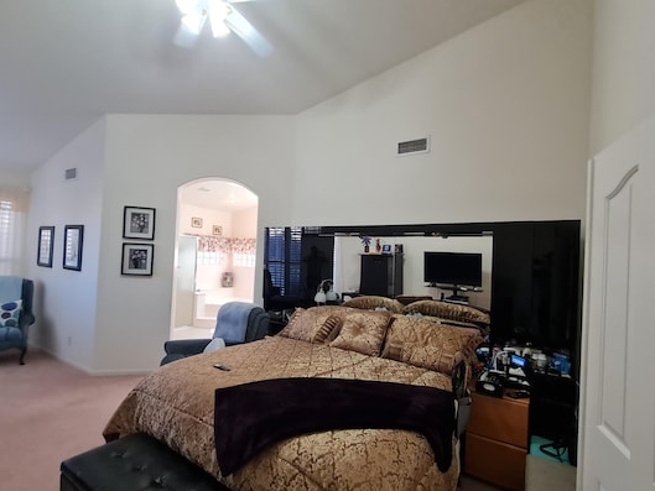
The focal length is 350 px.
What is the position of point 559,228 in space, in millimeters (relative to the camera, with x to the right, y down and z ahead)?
(1603, -116, 2425)

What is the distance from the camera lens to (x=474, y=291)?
9.19 ft

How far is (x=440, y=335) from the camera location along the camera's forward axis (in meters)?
2.60

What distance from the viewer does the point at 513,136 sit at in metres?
2.74

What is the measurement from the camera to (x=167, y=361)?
319 centimetres

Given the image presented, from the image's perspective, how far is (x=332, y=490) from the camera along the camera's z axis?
4.16ft

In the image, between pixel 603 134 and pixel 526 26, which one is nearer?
pixel 603 134

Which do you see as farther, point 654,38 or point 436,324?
point 436,324

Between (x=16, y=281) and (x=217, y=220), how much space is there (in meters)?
3.91

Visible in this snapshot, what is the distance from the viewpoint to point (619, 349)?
108 cm

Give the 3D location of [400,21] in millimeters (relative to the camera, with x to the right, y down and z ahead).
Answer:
(570, -1749, 2792)

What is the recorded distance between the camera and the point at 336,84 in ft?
12.0

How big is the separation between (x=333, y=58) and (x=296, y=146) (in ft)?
3.78

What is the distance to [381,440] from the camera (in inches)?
57.9

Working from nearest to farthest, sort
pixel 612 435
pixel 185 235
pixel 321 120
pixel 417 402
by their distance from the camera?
pixel 612 435
pixel 417 402
pixel 321 120
pixel 185 235

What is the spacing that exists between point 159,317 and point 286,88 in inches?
118

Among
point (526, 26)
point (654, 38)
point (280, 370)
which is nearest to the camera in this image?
point (654, 38)

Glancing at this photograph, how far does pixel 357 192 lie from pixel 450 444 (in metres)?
2.46

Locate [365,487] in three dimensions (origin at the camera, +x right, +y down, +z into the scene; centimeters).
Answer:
(14, 90, 126)

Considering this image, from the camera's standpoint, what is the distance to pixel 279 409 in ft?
5.41

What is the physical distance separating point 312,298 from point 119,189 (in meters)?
2.63

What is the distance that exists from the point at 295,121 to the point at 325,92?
1.86 feet

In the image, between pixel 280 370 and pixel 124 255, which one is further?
pixel 124 255
